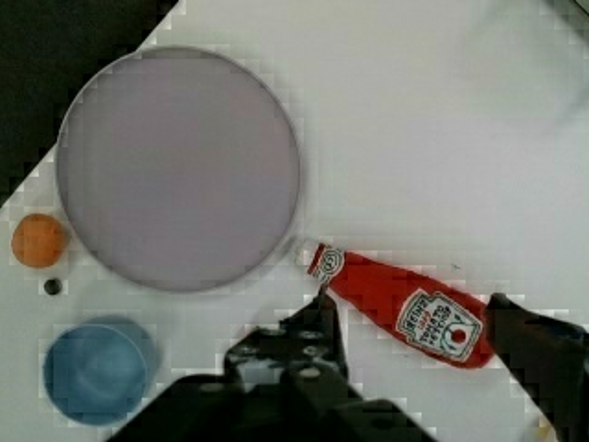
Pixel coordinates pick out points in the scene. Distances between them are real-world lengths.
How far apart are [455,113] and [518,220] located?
131 millimetres

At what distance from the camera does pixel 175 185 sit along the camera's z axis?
1.922 feet

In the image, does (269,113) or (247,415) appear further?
(269,113)

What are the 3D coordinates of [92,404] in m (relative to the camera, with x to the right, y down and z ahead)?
(-0.197, 0.179, 0.564)

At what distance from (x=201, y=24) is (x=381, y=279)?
0.314 m

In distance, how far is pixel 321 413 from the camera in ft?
0.296

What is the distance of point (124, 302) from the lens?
58.2 cm

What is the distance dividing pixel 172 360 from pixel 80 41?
2.921ft

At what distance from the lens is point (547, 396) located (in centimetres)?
14.2

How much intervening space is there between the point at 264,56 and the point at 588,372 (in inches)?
20.36

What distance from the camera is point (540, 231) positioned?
0.598 metres

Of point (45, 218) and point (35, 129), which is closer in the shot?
point (45, 218)

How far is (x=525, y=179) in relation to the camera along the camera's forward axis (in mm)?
599

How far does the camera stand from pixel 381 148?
1.950ft

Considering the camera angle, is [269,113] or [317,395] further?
[269,113]

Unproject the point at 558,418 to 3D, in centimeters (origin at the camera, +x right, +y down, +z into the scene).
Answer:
(6.3, 4.7, 13.5)

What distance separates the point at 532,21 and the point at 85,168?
1.609ft

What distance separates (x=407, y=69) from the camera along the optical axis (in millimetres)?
597

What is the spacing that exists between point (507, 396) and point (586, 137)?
0.288 m

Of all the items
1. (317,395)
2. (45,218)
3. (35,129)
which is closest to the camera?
(317,395)

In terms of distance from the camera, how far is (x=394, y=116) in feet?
1.954

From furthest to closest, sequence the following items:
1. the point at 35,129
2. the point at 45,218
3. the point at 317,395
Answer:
1. the point at 35,129
2. the point at 45,218
3. the point at 317,395

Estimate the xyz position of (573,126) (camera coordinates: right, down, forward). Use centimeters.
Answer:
(29.6, -10.1, 60.0)
